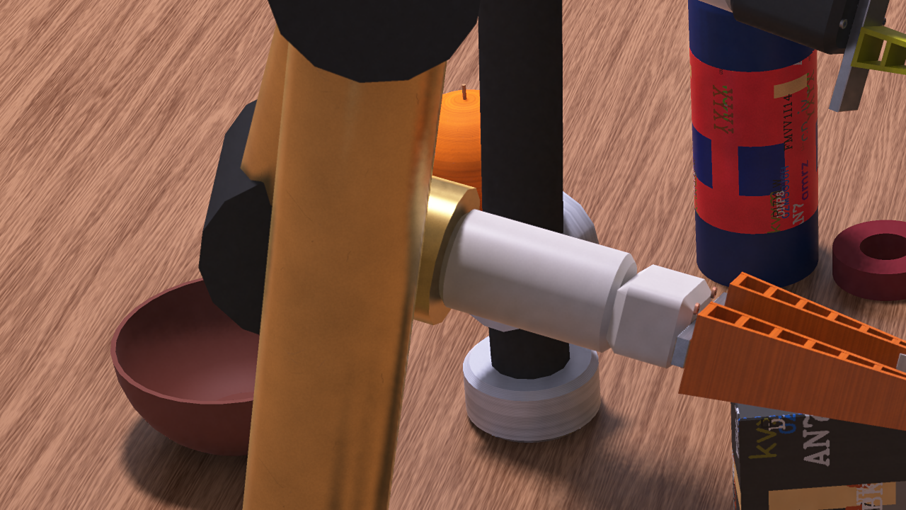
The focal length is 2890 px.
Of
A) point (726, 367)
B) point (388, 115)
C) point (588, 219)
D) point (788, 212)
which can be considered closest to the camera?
point (388, 115)

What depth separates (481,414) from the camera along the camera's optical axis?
1.650 meters

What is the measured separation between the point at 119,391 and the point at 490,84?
330 mm

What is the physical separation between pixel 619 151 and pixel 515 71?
409mm

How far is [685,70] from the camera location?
2.034 metres

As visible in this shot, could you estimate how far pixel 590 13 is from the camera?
6.967 ft

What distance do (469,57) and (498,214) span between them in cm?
50.0

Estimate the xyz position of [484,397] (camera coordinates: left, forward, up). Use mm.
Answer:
(-18, 1641, -81)

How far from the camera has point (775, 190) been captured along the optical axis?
1.738 meters

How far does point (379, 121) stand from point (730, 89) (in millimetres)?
662

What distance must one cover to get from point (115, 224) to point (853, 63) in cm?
65.5

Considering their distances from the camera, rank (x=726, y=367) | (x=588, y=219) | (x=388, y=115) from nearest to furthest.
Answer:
(x=388, y=115) < (x=726, y=367) < (x=588, y=219)

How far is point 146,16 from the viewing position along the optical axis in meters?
2.173

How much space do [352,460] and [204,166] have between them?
828mm

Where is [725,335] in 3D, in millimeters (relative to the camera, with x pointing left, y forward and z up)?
(-108, 1144, -32)

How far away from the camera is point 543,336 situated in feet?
5.343

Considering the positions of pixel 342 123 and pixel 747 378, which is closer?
pixel 342 123

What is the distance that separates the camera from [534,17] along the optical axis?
152.1 centimetres

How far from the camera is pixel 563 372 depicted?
1645mm

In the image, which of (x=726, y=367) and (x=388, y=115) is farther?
(x=726, y=367)

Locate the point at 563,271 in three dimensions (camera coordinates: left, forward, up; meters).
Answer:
(-0.045, 1.184, -0.007)

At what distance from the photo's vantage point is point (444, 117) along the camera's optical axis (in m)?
1.840
